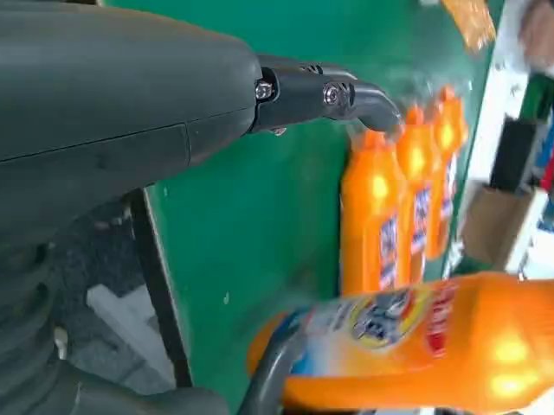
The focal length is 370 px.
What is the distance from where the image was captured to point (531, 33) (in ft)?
2.78

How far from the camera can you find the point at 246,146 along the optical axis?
307 millimetres

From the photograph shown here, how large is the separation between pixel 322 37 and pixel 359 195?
0.16m

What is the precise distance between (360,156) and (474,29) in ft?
0.65

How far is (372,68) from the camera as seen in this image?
421 mm

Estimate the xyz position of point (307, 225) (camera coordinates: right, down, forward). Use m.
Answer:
(0.034, 0.019, 0.404)

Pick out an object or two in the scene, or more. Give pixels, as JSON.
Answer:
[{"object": "held bottle", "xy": [447, 341]}]

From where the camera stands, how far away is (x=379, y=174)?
39.2 cm

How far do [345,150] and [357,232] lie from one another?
94 millimetres

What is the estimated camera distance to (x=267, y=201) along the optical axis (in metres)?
0.34

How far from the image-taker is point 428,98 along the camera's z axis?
55.4 centimetres

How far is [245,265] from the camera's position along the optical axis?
34.5 cm

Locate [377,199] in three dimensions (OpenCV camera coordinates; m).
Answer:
(0.109, -0.009, 0.395)

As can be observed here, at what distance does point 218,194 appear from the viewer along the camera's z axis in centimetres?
29.8

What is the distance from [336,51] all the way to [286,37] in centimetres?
7.6
